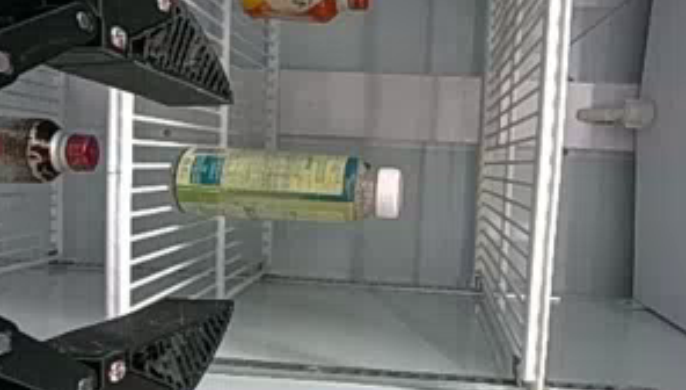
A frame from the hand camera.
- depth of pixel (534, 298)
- 30.7 cm.
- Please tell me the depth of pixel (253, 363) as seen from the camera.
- 38.6 cm.
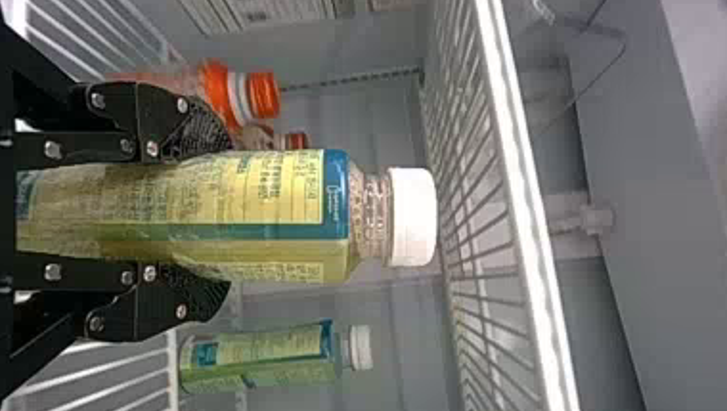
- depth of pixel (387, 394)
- 53.0 cm.
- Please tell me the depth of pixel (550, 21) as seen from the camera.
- 24.6 cm.
